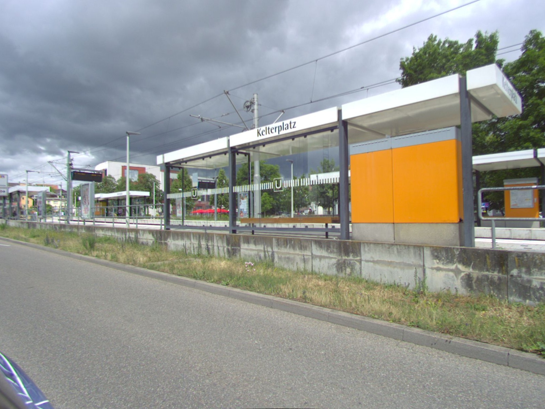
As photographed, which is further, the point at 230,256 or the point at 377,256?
the point at 230,256

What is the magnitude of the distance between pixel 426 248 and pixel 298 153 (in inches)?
225

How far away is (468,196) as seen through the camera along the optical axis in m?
5.24

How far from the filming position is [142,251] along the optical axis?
12049mm

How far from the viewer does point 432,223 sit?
5.74 m

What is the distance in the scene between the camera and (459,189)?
542cm

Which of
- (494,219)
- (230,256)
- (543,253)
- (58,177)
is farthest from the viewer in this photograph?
(58,177)

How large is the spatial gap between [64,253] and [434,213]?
11.5 m

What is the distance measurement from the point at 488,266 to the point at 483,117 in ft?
11.1

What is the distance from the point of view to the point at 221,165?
497 inches

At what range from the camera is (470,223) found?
519cm

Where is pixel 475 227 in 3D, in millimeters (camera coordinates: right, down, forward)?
(3188, 348, 5229)

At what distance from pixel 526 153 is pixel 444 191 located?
8.90 m

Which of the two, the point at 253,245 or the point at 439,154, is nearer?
the point at 439,154

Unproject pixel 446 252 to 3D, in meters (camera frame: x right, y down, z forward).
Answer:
(2.79, 0.75, 5.37)

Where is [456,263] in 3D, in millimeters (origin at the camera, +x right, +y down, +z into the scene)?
(2927, 904, 5291)

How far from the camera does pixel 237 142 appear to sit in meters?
9.18

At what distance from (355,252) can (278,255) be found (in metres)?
2.06

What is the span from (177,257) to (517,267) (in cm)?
835

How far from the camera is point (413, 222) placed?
5.94m

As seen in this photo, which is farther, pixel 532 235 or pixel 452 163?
pixel 532 235

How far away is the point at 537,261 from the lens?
14.9ft

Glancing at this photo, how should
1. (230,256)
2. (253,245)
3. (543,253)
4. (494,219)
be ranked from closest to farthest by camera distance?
1. (543,253)
2. (494,219)
3. (253,245)
4. (230,256)
